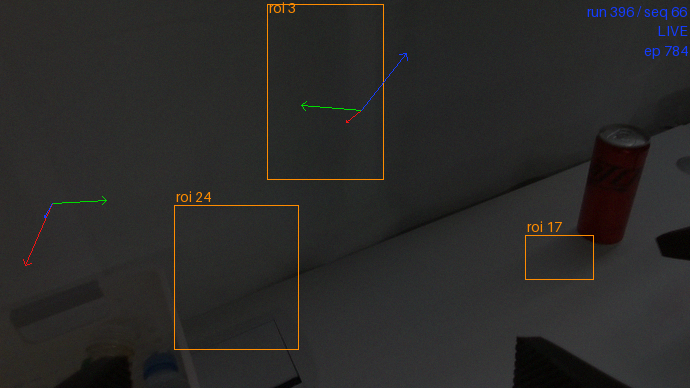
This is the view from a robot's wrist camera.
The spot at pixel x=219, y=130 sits 47 cm from the camera.
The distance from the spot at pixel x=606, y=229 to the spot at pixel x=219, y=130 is 43 cm.
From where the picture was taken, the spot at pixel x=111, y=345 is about 46 cm away.
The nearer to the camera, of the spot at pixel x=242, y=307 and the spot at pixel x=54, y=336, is the spot at pixel x=54, y=336.
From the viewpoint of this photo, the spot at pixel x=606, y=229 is 55 cm away.
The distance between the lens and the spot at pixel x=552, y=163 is 76 cm.
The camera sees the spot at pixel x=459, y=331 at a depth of 50 cm.
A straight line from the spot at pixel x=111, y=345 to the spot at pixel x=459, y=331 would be 34 cm long.
